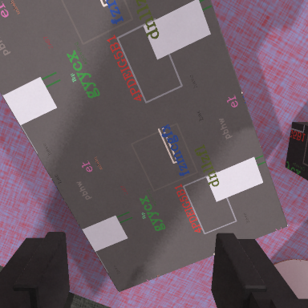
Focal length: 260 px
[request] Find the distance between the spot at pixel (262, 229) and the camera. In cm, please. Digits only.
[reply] 16.5
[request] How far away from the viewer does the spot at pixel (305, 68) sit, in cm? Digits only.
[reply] 20.6
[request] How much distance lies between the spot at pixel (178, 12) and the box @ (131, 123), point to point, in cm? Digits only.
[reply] 6.1
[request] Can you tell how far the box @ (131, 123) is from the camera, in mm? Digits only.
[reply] 143
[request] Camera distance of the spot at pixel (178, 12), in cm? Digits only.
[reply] 13.0
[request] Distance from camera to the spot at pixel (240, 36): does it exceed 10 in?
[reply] No.
